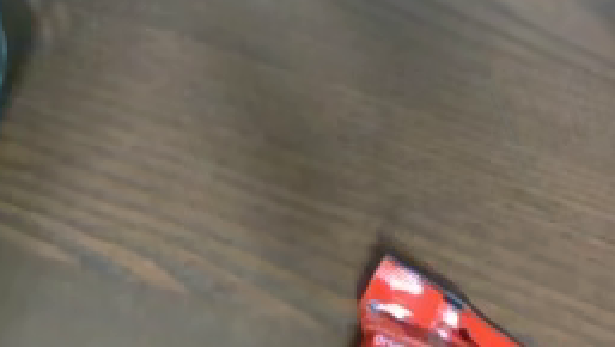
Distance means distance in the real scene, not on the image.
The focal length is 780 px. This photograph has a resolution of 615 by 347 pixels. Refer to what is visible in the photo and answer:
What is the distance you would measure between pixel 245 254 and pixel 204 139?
0.070 meters

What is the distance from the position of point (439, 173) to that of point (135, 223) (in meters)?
0.174

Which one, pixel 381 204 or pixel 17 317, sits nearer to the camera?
pixel 17 317

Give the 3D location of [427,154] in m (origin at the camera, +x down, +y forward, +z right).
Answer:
(-0.011, 0.456, 0.071)

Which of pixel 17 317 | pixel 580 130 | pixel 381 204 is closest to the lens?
pixel 17 317

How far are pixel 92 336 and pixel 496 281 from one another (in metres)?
0.221

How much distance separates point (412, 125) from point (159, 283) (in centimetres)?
17.2

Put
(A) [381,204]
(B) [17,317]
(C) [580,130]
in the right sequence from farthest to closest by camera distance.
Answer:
(C) [580,130] → (A) [381,204] → (B) [17,317]

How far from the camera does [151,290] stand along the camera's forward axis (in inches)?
16.24

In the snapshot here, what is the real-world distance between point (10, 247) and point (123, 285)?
0.202 ft

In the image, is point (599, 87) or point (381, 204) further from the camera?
point (599, 87)

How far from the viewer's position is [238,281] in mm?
419

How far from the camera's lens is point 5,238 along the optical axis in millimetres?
413

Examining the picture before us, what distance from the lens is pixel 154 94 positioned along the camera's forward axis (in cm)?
44.9

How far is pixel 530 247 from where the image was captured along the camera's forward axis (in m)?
0.444

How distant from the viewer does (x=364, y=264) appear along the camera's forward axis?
0.430 meters

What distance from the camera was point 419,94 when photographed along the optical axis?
46.8 centimetres

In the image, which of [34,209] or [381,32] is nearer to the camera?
[34,209]

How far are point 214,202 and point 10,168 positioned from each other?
0.361 feet

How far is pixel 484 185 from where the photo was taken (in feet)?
1.488

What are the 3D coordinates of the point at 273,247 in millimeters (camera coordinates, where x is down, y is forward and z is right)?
(41, 427, -18)

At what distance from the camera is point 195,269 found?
0.419 meters

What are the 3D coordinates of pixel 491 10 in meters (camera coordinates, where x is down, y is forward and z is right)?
(-0.103, 0.493, 0.118)
